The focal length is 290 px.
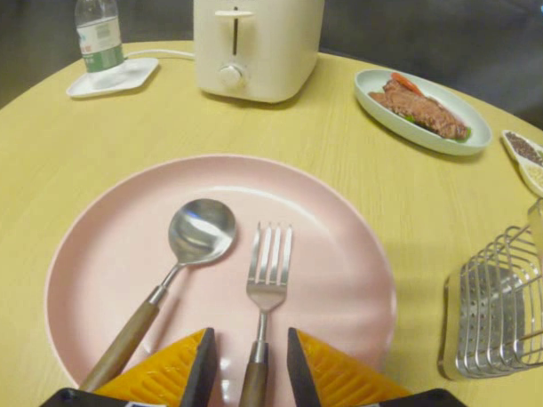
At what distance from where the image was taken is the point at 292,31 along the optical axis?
245 mm

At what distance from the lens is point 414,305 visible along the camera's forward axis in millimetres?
176

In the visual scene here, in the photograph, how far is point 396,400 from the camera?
0.063m

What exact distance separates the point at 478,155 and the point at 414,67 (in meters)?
0.369

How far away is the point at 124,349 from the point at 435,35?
73.7cm

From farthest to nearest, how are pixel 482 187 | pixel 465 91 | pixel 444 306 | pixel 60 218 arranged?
1. pixel 465 91
2. pixel 482 187
3. pixel 60 218
4. pixel 444 306

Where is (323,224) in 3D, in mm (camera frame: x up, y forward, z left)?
(-16, 200, -36)

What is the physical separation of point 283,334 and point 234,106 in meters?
0.283

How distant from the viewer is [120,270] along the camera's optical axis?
0.167 metres

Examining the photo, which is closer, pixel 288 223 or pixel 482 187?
pixel 288 223

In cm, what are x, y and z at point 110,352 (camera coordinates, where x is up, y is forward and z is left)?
(-8.1, 10.6, 7.7)

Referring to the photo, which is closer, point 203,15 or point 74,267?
point 74,267

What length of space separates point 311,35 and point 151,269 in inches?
13.75

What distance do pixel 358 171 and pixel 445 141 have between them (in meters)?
0.108

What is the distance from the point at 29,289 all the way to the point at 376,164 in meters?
0.330

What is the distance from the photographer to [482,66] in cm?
44.6

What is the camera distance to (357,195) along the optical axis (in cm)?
24.1

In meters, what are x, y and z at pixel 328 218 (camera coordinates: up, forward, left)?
(-0.011, 0.199, -0.039)

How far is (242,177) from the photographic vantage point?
0.710 ft

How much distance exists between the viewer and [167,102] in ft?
1.071

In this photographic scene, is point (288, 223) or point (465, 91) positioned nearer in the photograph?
point (288, 223)

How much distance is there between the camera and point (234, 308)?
16.2cm

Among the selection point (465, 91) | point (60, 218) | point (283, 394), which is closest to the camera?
point (283, 394)
